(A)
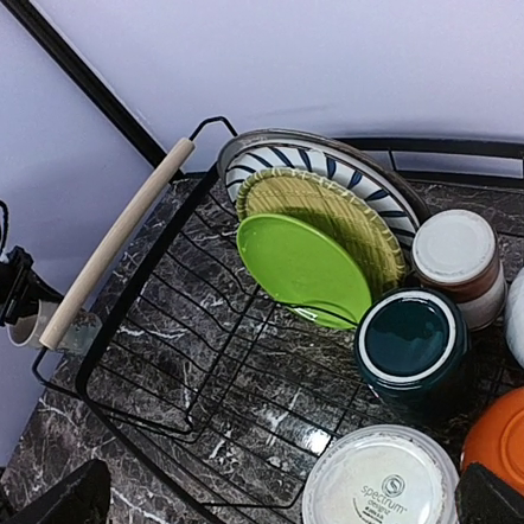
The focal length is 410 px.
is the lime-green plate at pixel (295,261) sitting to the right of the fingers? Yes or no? yes
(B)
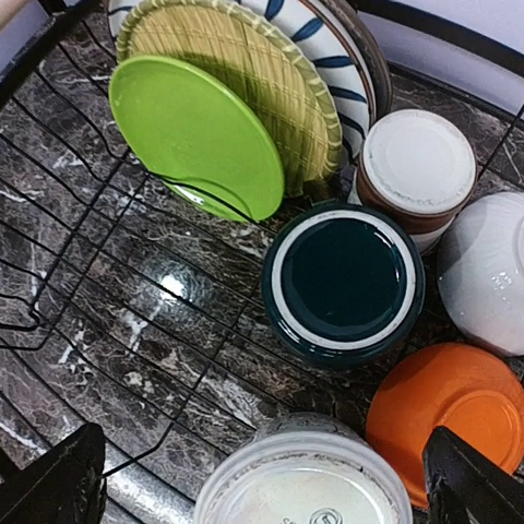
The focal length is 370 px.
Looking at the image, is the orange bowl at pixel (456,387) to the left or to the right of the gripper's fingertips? right
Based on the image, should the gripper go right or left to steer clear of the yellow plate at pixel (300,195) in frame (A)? left
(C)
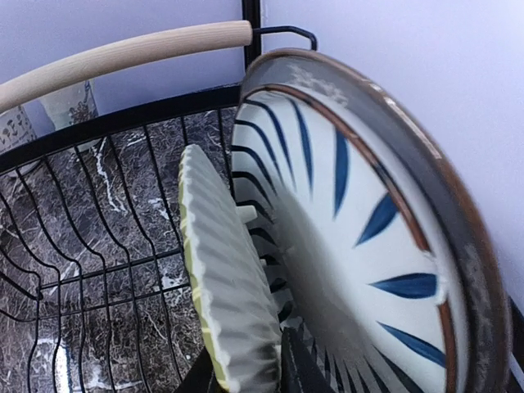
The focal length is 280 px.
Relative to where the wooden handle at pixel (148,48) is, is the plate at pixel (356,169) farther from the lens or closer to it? closer
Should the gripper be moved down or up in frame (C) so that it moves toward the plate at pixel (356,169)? up
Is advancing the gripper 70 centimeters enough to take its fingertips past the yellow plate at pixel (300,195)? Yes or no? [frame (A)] yes
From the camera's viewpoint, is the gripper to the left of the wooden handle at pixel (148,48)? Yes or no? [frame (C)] no
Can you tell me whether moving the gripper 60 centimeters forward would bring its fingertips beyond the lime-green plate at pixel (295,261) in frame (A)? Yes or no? yes
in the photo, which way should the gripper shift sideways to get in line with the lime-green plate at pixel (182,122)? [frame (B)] left
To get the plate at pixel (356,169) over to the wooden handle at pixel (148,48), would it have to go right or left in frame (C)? left
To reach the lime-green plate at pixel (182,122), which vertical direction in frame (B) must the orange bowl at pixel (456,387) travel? up
